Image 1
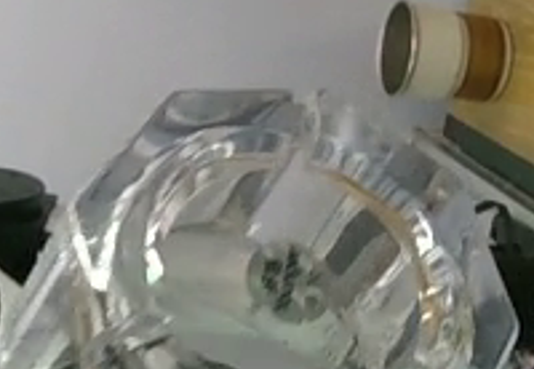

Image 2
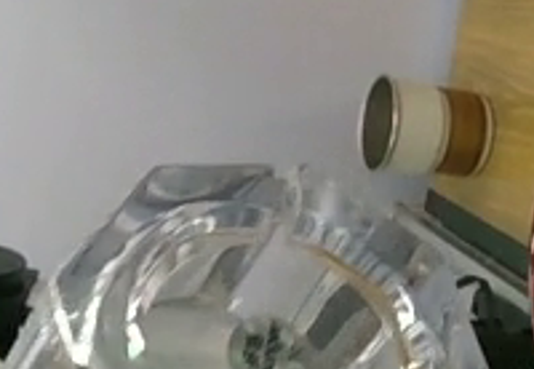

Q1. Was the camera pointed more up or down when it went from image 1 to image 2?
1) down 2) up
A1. 2

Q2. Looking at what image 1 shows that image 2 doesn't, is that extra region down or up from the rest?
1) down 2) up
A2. 1

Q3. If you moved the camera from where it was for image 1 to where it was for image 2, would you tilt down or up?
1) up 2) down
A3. 1

